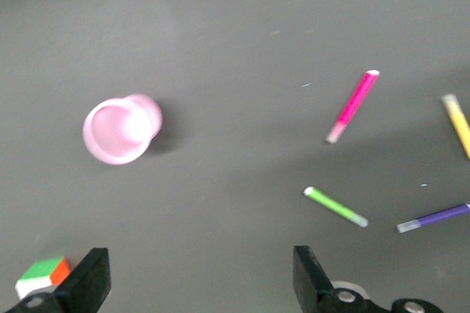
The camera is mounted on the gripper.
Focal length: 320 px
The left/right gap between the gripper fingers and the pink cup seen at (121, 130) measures 6.3 in left.
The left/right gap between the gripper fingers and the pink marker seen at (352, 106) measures 8.9 in right.
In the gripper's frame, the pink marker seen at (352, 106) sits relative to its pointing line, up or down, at 4.0 in up.
